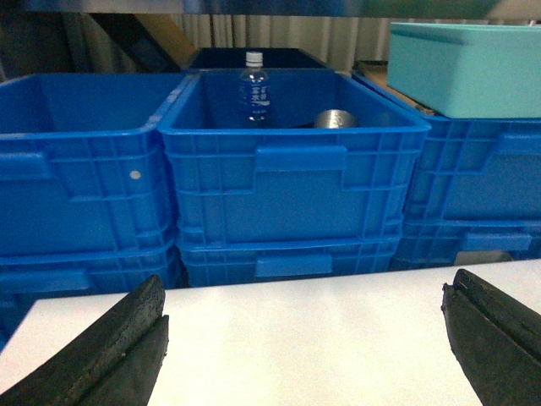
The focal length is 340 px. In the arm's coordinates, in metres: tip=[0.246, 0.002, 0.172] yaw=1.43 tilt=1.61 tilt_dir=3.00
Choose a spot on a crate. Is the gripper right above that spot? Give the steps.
Crate: at (282, 183)
Going straight down, the gripper lands: below the picture
Gap right in the picture ≈ -0.001 m
Gap up in the picture ≈ 0.303 m
Picture right, in the arm's axes = (cos(yaw), sin(yaw)) = (cos(1.43), sin(1.43)) = (0.140, 0.990)
Picture up, in the arm's axes = (-sin(yaw), cos(yaw)) = (-0.990, 0.140)
Move = gap right × picture right + gap up × picture up = -0.001 × (0.140, 0.990) + 0.303 × (-0.990, 0.140) = (-0.300, 0.041) m
New position = tip + move = (0.246, 0.002) + (-0.300, 0.041) = (-0.054, 0.043) m
Length of the move = √((-0.300)² + 0.041²) = 0.303 m
Lined up (within 0.02 m)? 0.303 ≥ 0.02, so no
